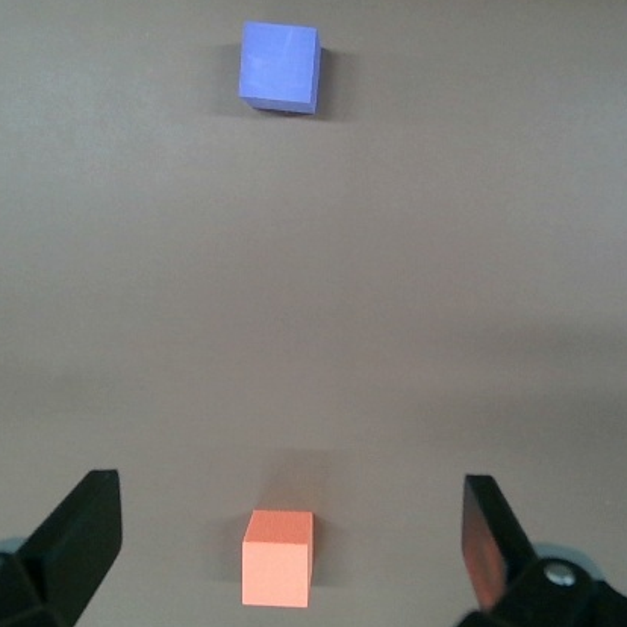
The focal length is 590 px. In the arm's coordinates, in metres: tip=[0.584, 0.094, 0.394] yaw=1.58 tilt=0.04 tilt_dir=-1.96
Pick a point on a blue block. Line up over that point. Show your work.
Blue block: pixel (279, 53)
Going straight down, the gripper lands at: (336, 294)
Error right in the picture ~ -0.043 m
Error up in the picture ~ 0.203 m
Picture right, in the arm's axes = (cos(yaw), sin(yaw)) = (cos(1.58), sin(1.58)) = (-0.009, 1.000)
Picture up, in the arm's axes = (-sin(yaw), cos(yaw)) = (-1.000, -0.009)
Move = error right * picture right + error up * picture up = -0.043 * (-0.009, 1.000) + 0.203 * (-1.000, -0.009) = (-0.203, -0.045) m
Target = tip + move = (0.584, 0.094) + (-0.203, -0.045) = (0.381, 0.049) m
Length of the move = sqrt((-0.203)**2 + (-0.045)**2) = 0.208 m
Lined up before moving (within 0.02 m)? 0.208 >= 0.02, so no
